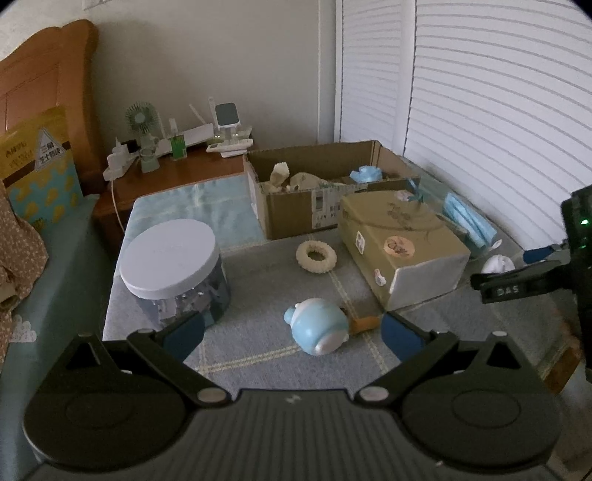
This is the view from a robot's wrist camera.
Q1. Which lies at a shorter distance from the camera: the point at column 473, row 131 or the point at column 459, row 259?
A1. The point at column 459, row 259

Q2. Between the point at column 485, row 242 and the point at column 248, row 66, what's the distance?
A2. 35.2 inches

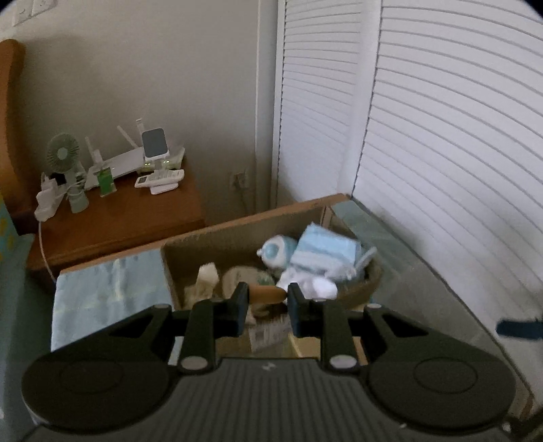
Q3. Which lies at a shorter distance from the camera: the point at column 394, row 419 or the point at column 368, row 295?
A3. The point at column 394, row 419

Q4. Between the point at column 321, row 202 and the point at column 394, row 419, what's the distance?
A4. 17.6 inches

